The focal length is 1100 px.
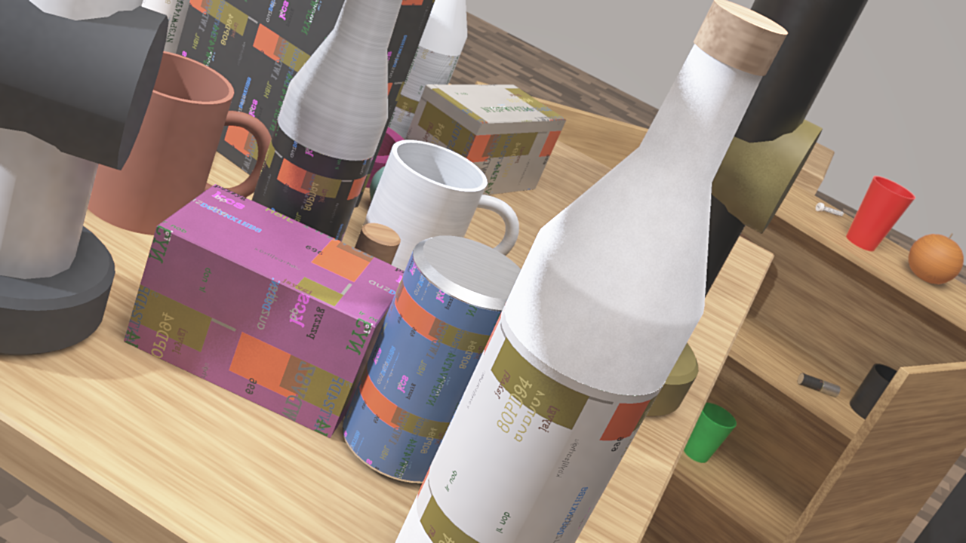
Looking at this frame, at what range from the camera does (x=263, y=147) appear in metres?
0.723

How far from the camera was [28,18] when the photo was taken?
1.625ft

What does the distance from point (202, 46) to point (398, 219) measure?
214 mm

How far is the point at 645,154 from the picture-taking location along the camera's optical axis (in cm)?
43.0

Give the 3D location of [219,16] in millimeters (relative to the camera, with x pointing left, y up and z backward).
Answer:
(196, 189, -819)

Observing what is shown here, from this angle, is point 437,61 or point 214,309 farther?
point 437,61

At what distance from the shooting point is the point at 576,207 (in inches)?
17.56

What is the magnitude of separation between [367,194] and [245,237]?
0.299m

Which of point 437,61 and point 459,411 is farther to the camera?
point 437,61

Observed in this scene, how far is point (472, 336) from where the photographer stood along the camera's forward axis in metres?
0.544

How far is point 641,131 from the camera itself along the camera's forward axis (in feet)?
6.206

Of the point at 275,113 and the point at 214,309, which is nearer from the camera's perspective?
the point at 214,309

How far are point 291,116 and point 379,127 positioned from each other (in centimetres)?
5.1

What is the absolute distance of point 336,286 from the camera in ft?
1.918

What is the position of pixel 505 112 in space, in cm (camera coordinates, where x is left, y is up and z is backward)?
(-1.9, 13.8, -95.4)

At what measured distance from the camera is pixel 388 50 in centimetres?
77.2

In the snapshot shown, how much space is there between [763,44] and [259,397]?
33.3cm

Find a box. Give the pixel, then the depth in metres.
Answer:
[490, 131], 0.924 metres
